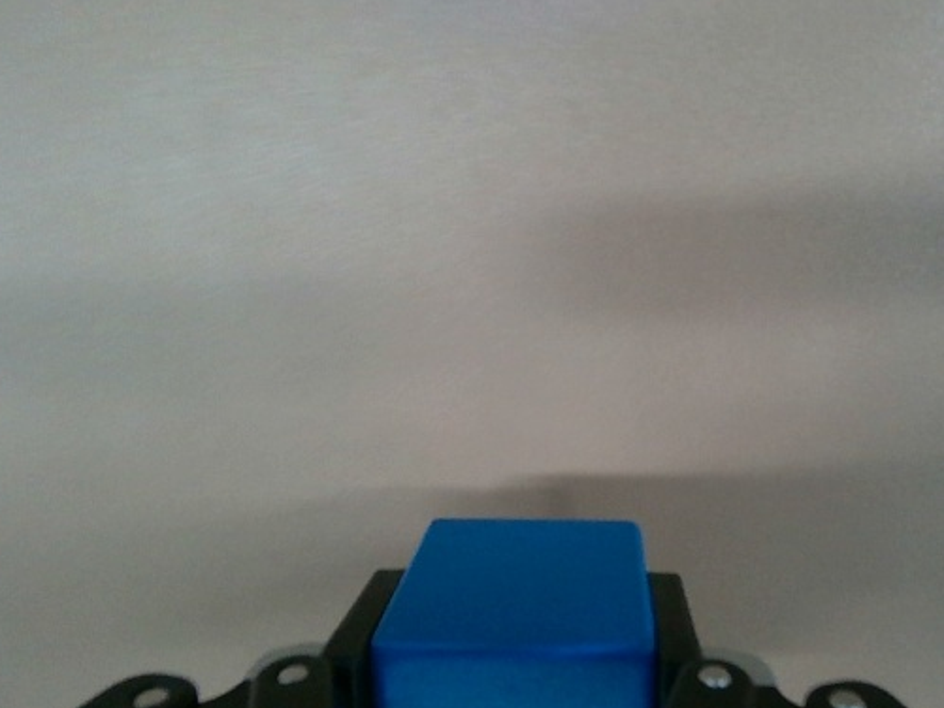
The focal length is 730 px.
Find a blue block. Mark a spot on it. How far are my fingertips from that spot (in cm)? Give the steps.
Where the fingertips would meet: at (531, 612), depth: about 16.4 cm
Blue block: at (513, 641), depth: about 12.8 cm
Ahead = object depth - fingertip depth = 12.8 - 16.4 = -3.6 cm
Right of the fingertips: about -0.1 cm
Down from the fingertips: about -0.8 cm
Straight-line distance = sqrt(ahead^2 + right^2 + down^2) = sqrt((-3.6)^2 + (-0.1)^2 + (-0.8)^2) = 3.7 cm
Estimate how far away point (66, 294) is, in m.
0.205
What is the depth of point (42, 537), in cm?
22.3
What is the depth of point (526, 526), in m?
0.168
